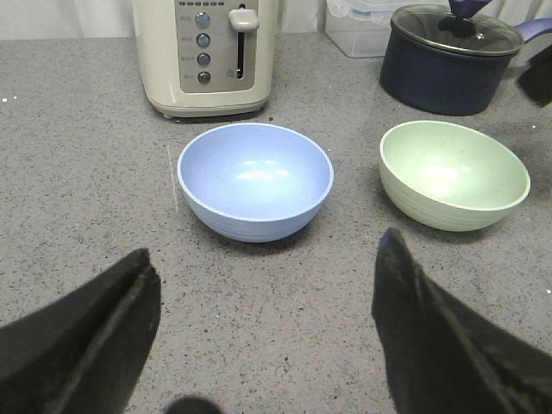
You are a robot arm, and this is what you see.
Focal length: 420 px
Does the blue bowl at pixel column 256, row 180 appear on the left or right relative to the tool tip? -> From what I can see, left.
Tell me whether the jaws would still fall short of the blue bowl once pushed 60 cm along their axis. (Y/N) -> N
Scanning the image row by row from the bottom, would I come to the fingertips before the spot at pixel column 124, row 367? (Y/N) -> N.
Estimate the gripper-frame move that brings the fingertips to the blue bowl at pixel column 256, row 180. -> You'd move 1.5 cm to the left, 6.5 cm down and 29.4 cm forward.
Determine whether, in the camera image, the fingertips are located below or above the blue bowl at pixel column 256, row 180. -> The fingertips appear below the blue bowl at pixel column 256, row 180 in the camera image.
